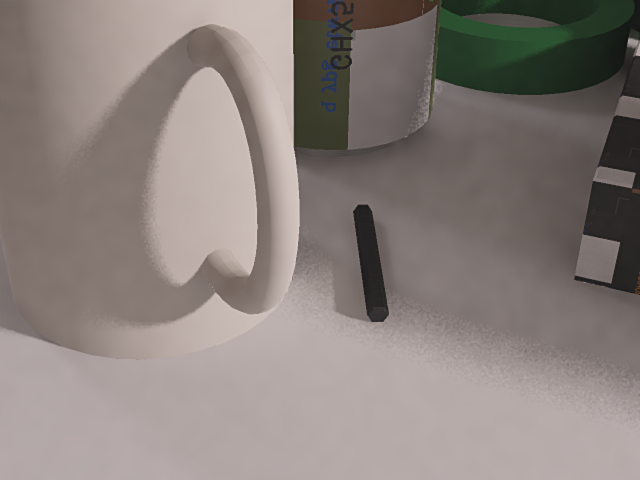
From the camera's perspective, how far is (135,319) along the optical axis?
0.276m

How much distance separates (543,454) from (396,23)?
16.4 centimetres

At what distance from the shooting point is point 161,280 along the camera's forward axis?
0.270 meters

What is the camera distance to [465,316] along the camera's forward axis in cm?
30.2

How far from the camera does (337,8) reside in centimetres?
34.1

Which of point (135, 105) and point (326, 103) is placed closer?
point (135, 105)

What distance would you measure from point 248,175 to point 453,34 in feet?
0.607

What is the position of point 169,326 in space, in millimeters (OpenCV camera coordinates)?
(-42, 24, 279)

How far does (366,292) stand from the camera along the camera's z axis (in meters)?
0.304

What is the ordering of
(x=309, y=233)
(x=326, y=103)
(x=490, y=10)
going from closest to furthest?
(x=309, y=233)
(x=326, y=103)
(x=490, y=10)

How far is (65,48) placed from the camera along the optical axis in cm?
23.2

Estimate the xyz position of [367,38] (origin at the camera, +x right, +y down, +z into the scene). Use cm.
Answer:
(1.6, -7.0, 34.9)

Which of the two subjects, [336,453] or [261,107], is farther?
[336,453]

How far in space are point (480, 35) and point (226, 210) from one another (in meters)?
0.191

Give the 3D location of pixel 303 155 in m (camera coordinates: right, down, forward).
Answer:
(-0.006, -0.032, 0.381)

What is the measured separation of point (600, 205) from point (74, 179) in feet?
0.499

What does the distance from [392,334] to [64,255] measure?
9.6 cm

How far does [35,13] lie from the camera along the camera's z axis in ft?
0.750

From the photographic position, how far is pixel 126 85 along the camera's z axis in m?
0.237

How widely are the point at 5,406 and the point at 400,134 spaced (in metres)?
0.180

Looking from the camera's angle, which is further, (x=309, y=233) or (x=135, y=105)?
(x=309, y=233)

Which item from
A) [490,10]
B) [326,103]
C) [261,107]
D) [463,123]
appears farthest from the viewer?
[490,10]

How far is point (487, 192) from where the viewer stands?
36.0 cm
